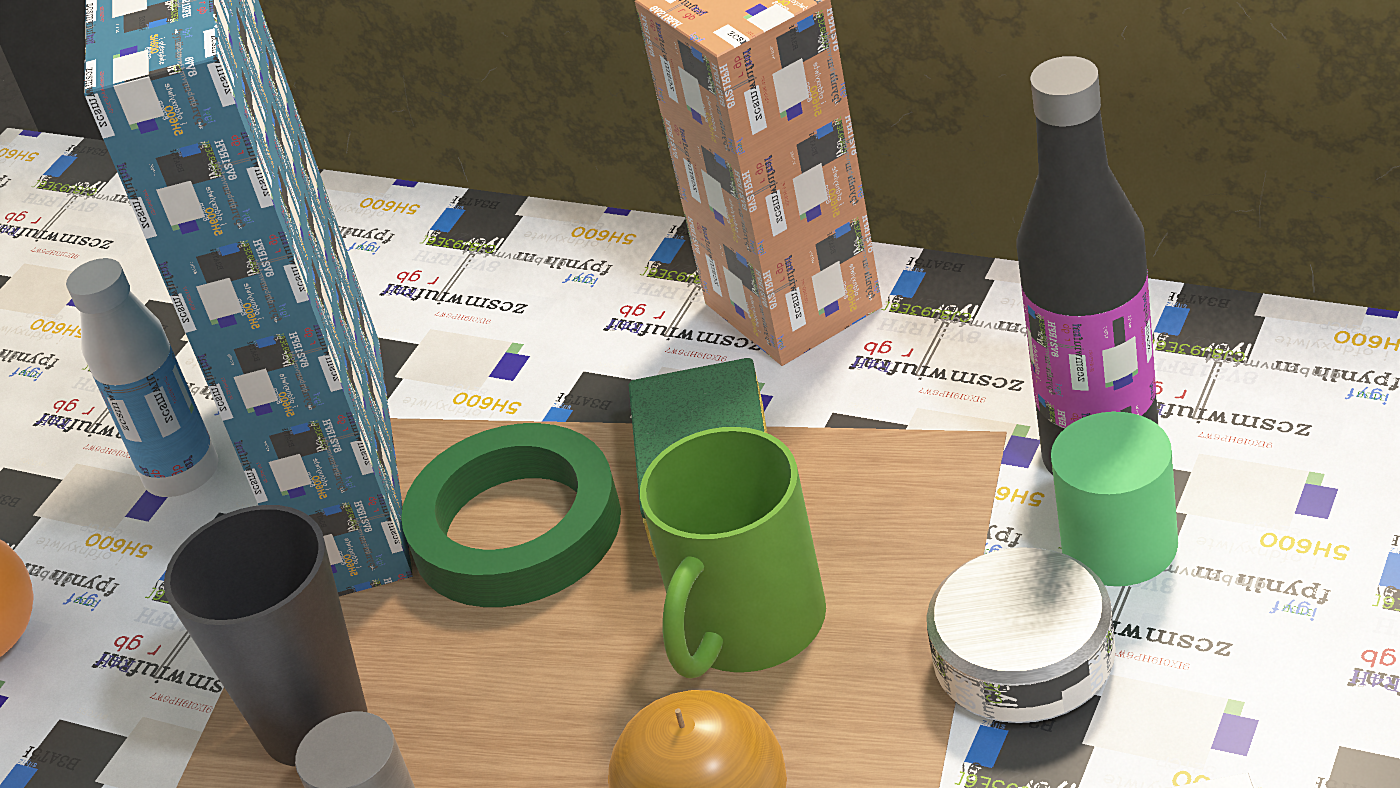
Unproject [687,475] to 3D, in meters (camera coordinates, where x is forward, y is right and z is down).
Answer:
(1.152, -0.006, 0.039)

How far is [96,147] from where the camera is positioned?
1607mm

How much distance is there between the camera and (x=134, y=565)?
1.286 meters

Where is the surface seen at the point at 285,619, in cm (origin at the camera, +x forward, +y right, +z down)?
(108.0, -18.7, 10.2)

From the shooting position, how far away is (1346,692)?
1075mm

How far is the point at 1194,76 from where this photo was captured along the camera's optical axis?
4.591 feet

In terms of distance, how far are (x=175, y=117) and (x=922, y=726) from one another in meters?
0.434

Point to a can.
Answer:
[1021,634]

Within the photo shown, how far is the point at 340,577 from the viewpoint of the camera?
4.030 ft

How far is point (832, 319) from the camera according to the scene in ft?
4.314

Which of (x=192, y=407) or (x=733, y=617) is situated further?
(x=192, y=407)

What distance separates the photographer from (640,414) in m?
1.248

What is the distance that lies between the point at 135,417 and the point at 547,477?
224 millimetres

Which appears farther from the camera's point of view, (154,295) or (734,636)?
(154,295)

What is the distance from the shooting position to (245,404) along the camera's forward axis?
1.147 m

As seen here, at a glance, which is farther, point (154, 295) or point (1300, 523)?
point (154, 295)

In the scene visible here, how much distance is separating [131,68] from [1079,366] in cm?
46.0

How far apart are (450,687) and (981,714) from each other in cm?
26.4
